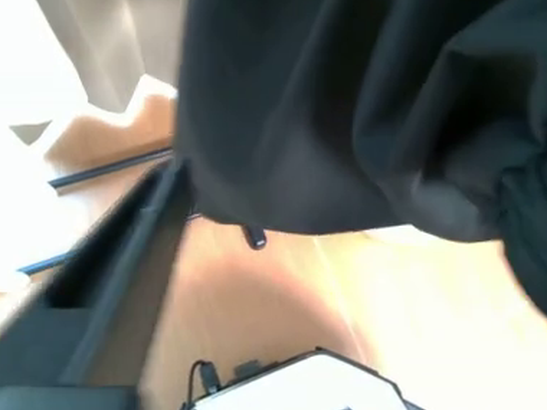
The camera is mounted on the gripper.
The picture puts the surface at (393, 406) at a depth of 31.8 inches.
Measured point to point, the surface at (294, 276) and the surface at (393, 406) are 14.8 inches apart.
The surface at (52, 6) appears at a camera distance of 25.8 inches.
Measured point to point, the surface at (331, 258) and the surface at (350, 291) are 3.5 inches apart.
